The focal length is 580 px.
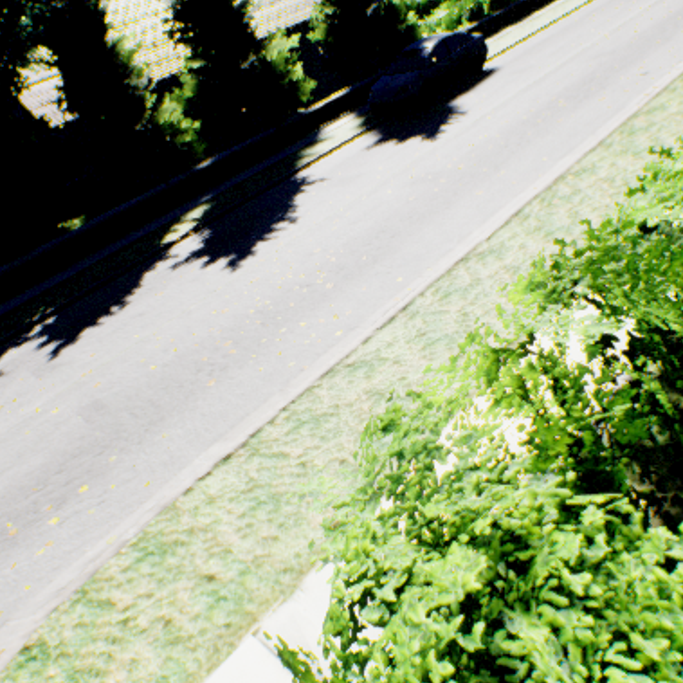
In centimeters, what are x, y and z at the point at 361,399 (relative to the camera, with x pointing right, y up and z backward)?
(22, -60, -617)

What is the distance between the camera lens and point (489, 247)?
26.5ft

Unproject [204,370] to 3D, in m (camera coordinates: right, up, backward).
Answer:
(-1.94, -0.39, -8.25)

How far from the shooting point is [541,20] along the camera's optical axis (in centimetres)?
2424

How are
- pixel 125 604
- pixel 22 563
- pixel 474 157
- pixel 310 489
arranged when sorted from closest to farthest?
pixel 310 489, pixel 125 604, pixel 22 563, pixel 474 157

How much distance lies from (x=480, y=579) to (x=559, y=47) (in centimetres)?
2070

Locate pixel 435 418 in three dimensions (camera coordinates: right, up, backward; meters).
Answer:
(0.49, -0.39, -2.97)

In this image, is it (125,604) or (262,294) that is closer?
(125,604)

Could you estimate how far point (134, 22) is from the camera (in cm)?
2225

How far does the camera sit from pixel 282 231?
12.4 meters

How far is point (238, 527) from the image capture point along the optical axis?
17.1 ft

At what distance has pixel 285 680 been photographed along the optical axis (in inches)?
153

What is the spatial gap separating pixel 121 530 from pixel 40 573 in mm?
834

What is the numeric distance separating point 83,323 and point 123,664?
8.75m

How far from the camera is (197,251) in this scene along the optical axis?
13.4m

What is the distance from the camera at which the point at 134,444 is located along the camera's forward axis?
727 centimetres

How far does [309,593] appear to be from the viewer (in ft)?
14.4

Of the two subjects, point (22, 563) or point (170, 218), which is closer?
point (22, 563)

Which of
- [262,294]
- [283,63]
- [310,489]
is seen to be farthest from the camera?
[283,63]

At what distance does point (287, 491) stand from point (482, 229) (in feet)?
17.9

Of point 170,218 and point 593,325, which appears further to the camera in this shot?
point 170,218

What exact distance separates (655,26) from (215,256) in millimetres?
14577

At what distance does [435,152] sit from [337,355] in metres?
8.17
